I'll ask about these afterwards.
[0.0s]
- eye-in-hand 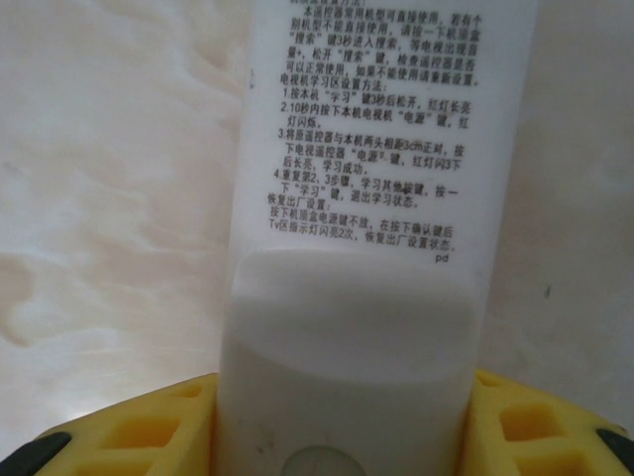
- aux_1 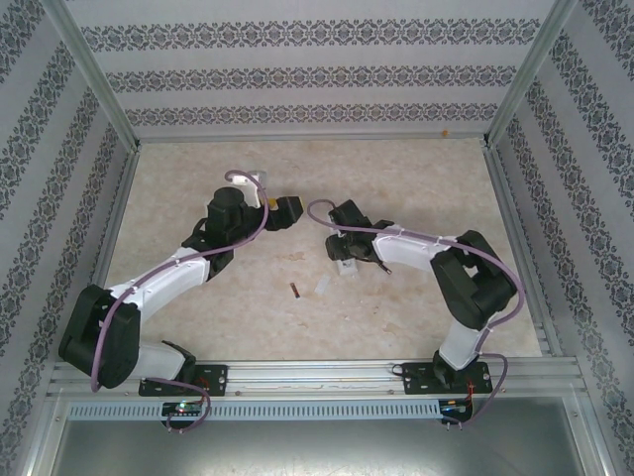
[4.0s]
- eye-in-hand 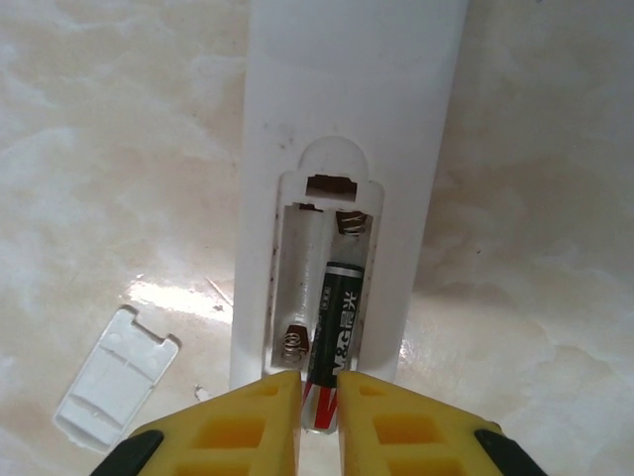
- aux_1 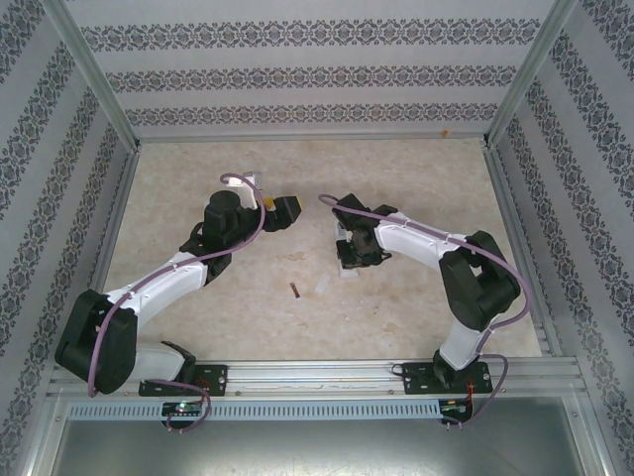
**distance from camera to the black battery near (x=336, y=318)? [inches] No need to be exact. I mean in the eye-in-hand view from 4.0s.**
About 4 inches.

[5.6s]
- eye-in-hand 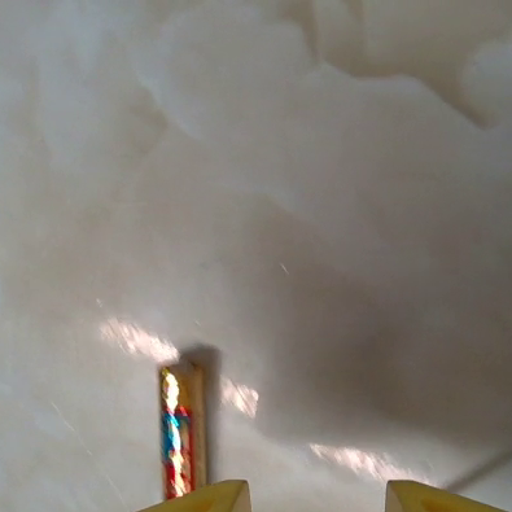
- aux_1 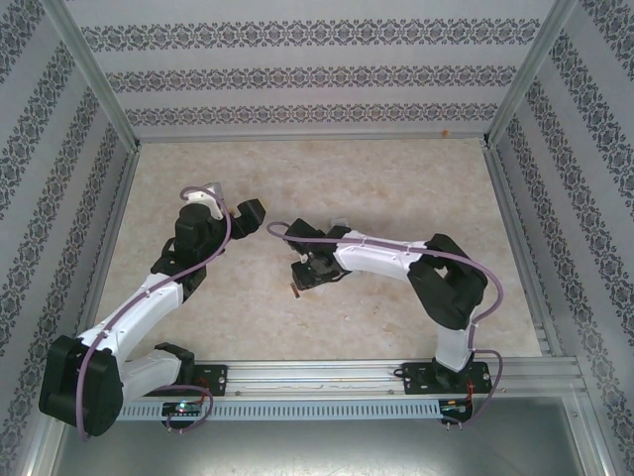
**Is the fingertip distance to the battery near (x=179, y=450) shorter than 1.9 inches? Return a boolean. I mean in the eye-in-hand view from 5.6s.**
True

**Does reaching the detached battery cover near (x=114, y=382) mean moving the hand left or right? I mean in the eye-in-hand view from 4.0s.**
Left.

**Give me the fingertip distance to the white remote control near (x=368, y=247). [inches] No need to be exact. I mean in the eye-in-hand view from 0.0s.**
About 2 inches.

